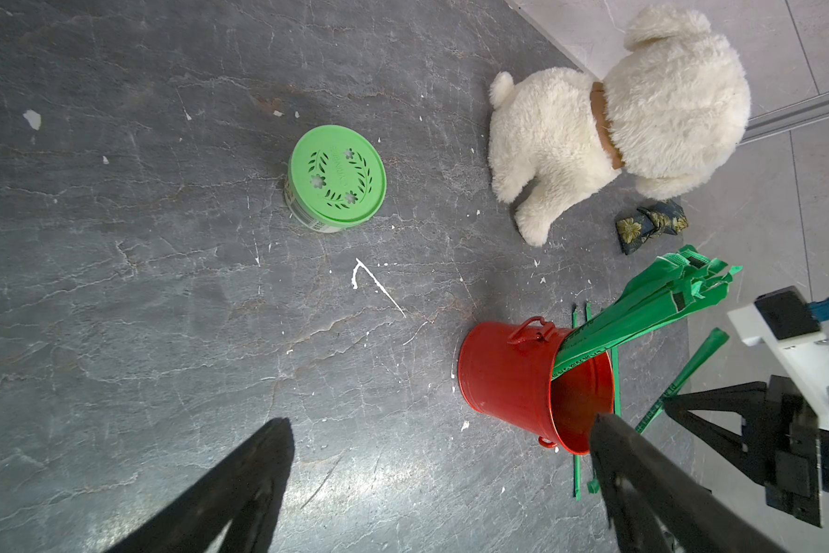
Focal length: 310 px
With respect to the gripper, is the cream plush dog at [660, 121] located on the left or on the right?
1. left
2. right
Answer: 2. right
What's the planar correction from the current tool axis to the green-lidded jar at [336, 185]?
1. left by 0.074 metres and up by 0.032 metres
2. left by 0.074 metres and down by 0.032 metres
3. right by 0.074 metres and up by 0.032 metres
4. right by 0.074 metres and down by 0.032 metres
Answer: 1. left by 0.074 metres and up by 0.032 metres
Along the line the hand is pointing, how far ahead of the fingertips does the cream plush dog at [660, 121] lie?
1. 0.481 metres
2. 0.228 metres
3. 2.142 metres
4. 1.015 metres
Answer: 2. 0.228 metres
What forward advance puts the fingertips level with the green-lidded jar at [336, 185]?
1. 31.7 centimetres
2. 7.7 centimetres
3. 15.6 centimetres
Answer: 3. 15.6 centimetres
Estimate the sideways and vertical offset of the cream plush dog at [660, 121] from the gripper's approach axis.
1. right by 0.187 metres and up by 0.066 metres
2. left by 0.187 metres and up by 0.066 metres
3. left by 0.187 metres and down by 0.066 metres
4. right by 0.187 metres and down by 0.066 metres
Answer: 1. right by 0.187 metres and up by 0.066 metres
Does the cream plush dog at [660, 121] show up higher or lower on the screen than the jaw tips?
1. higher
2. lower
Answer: 1. higher
